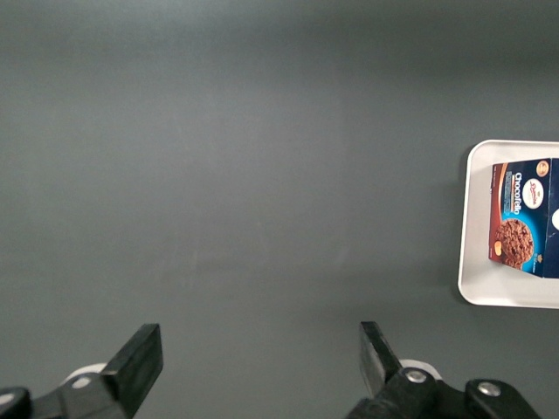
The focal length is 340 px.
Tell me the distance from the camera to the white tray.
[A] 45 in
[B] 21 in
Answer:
[B] 21 in
